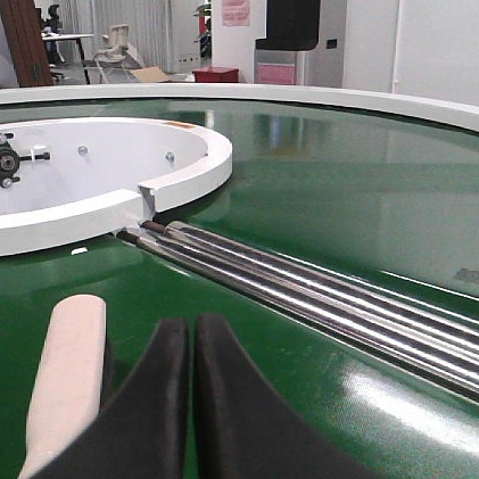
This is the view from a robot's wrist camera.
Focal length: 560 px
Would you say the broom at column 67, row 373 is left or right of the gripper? left
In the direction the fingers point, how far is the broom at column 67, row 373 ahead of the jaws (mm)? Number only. 159
